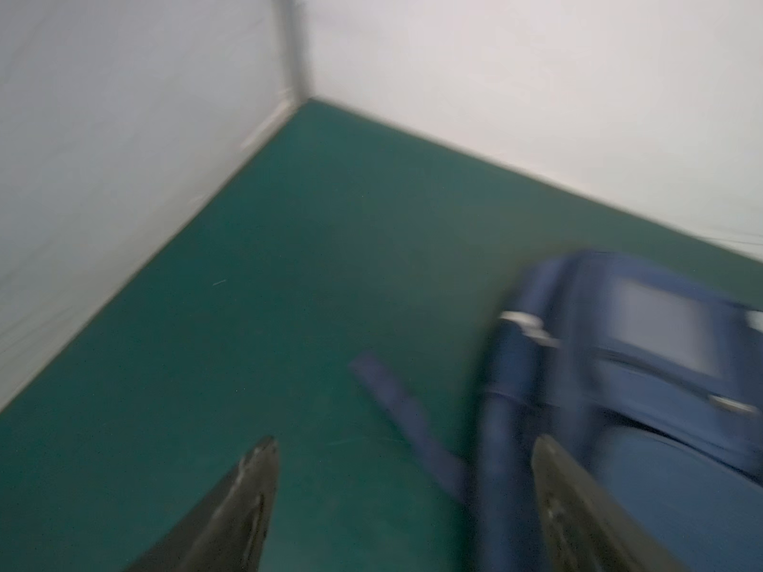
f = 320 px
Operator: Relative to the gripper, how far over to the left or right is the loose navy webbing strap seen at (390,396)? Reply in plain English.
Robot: About 1.3 cm to the left.
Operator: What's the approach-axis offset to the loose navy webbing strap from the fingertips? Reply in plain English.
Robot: Around 15.0 cm forward.
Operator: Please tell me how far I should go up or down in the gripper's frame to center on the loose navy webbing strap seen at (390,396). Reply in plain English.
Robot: Move 13.0 cm down.
